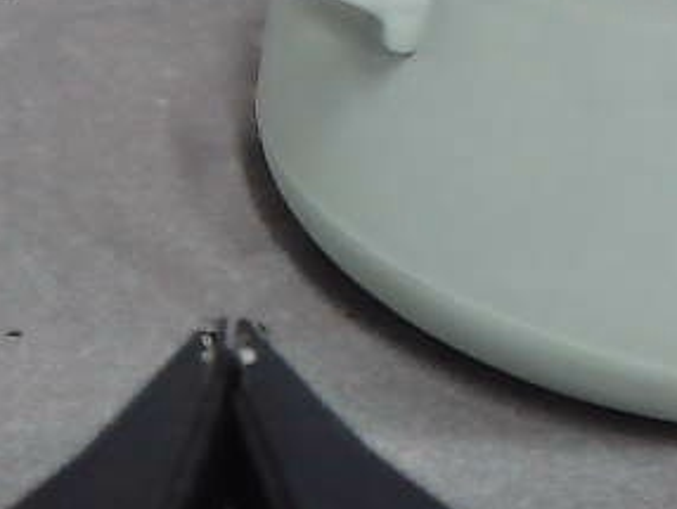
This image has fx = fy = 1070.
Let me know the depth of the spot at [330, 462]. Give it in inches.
Roughly 3.8 in from the viewpoint.

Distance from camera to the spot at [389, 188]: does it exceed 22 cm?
Yes.

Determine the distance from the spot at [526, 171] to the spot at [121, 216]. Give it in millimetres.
That's roughly 151 mm.

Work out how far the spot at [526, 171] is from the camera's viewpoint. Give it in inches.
I'd say 10.2 in.

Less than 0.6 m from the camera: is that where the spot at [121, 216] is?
Yes.

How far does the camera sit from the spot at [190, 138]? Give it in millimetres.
Roughly 401 mm.

